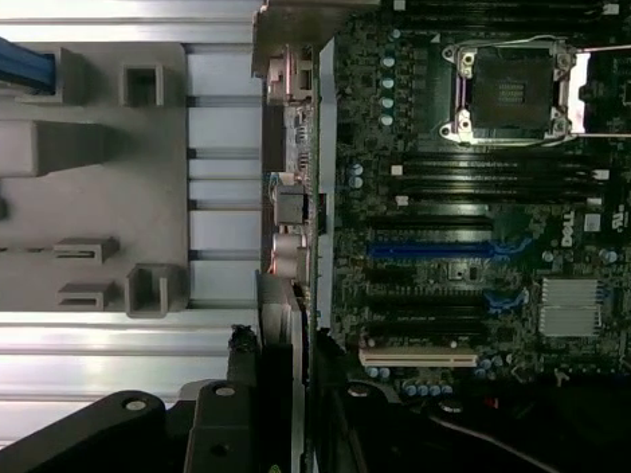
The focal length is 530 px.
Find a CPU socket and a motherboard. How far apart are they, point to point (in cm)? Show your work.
CPU socket: at (510, 85), depth ≈ 37.9 cm
Motherboard: at (510, 237), depth ≈ 39.2 cm
Offset across the image ≈ 11.1 cm
Depth offset = 39.2 - 37.9 = 1.3 cm
Distance = √(offset across the image² + depth offset²) = √(11.1² + 1.3²) = 11.2 cm
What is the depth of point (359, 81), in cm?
38.2
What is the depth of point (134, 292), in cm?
38.0
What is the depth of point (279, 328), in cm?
14.2
